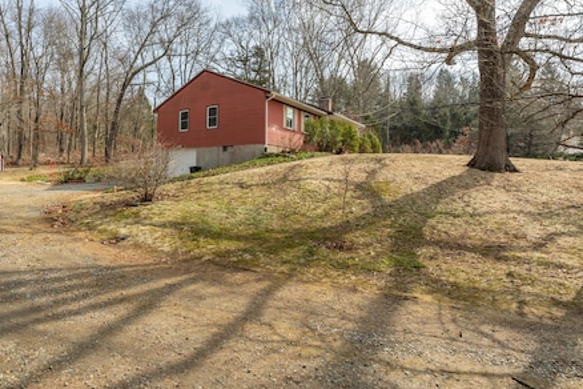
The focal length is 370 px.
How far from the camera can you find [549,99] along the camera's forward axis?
19.2 feet

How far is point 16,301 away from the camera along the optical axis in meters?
3.86

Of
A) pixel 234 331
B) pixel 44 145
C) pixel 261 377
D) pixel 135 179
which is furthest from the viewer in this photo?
pixel 44 145

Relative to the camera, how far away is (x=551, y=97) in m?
5.79

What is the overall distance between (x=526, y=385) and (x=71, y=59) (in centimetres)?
3550

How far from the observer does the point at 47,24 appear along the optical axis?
27.9 m

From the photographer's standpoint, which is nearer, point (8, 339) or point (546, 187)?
point (8, 339)

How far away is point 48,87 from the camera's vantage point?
96.1 feet

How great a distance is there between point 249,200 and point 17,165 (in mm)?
23356

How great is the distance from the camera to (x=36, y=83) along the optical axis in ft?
85.1

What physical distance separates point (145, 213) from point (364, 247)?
485 centimetres

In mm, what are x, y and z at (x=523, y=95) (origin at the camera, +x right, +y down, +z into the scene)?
(3679, -1600, 6084)

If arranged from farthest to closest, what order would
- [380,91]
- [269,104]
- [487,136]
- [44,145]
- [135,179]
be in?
1. [44,145]
2. [269,104]
3. [380,91]
4. [487,136]
5. [135,179]

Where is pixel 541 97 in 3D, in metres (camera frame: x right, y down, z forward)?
(3.64, -1.43, 5.62)

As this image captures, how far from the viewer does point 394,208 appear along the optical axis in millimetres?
8603

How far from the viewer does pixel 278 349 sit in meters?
3.27

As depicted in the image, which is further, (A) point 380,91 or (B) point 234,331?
(A) point 380,91

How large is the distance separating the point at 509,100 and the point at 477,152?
5.70 meters

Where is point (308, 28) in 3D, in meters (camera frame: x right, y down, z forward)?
(1.13, -12.06, 26.21)

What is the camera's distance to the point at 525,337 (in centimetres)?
395

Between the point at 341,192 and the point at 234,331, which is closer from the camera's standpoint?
the point at 234,331

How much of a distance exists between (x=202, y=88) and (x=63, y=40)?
18.5 m

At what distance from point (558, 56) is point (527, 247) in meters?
3.23
